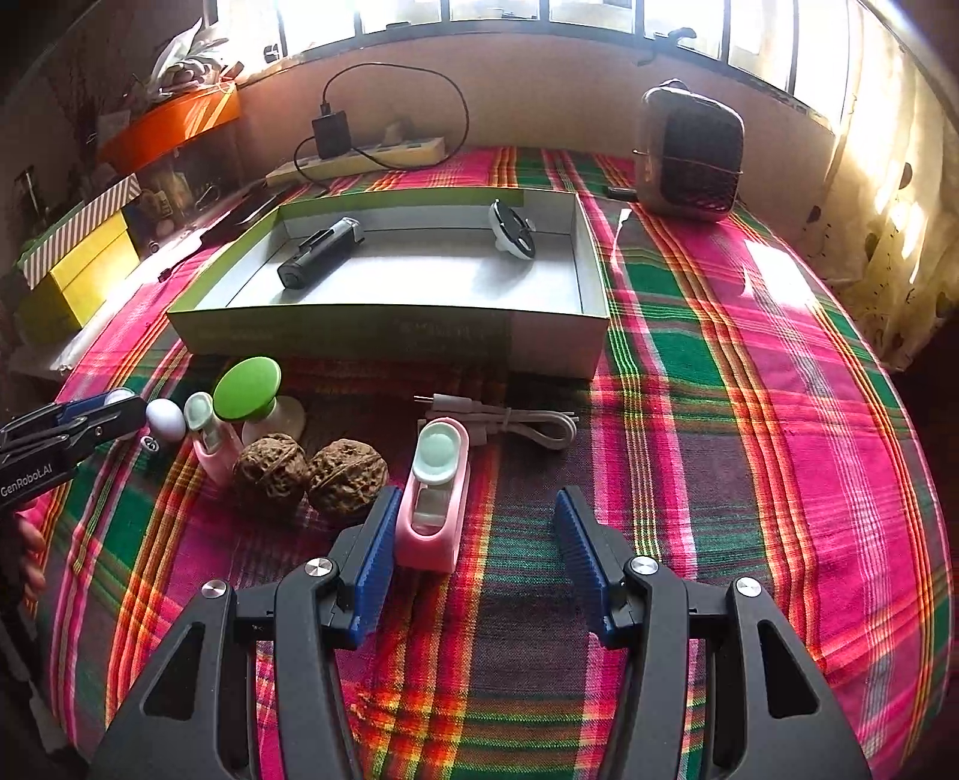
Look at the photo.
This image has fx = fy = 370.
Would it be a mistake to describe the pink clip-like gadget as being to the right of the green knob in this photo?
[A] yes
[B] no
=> B
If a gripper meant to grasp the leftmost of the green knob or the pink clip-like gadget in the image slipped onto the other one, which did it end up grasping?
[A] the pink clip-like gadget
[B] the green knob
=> A
